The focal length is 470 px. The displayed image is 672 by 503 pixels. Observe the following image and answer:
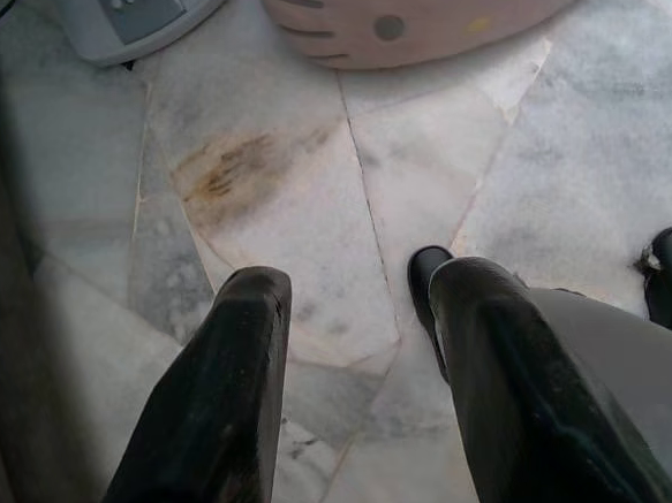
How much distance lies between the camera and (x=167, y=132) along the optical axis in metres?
0.660

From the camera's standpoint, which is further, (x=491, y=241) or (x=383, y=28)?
(x=491, y=241)

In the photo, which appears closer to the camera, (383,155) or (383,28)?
(383,28)

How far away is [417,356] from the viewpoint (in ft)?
2.078

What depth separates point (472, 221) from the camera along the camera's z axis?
62.0 cm

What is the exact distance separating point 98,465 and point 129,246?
0.333 m

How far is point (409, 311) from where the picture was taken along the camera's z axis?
2.076 feet

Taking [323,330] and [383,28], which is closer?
[383,28]

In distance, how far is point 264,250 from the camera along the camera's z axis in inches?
25.58

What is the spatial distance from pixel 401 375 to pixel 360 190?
0.842 ft

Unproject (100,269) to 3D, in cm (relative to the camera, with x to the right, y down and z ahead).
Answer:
(-34.1, 2.7, 67.8)

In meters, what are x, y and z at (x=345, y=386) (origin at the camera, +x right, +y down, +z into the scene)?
(0.013, 0.184, 0.644)

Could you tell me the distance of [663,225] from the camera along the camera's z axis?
0.600 metres

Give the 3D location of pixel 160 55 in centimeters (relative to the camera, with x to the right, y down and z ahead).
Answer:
(-24.5, -27.4, 65.5)

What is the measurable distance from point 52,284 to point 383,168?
20.09 inches

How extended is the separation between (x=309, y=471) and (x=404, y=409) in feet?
0.527

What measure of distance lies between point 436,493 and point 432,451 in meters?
0.060

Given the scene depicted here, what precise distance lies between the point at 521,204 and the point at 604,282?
5.80 inches

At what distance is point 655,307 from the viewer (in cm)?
59.2

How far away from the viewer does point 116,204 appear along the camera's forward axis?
2.207 feet

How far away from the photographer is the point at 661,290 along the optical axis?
1.922ft
